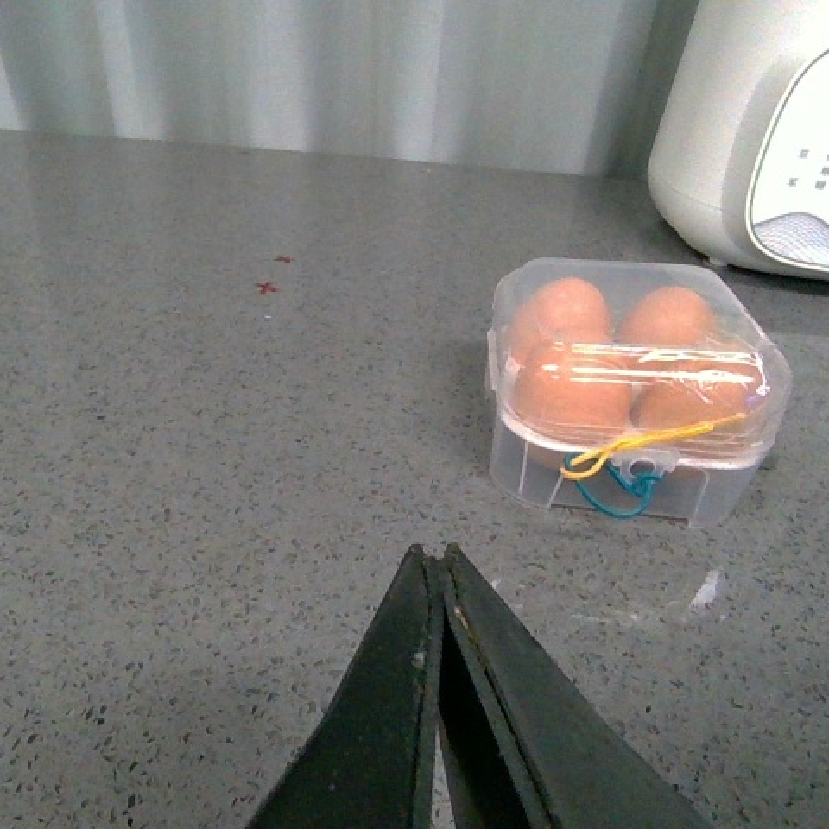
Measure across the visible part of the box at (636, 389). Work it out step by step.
Physical size ≈ 10.2 cm
Opposite edges: (488, 371), (783, 407)
Apparent size = √((783 - 488)² + (407 - 371)²) = 297 px
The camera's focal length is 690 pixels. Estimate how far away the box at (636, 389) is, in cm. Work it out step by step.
Distance from the camera = focal length · physical size / apparent size = 690 · 10.2 / 297 = 23.7 cm
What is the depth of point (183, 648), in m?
0.200
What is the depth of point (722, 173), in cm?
43.8
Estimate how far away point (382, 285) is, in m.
0.424
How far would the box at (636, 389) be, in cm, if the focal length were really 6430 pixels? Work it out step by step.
Distance from the camera = focal length · physical size / apparent size = 6430 · 10.2 / 297 = 220.8 cm
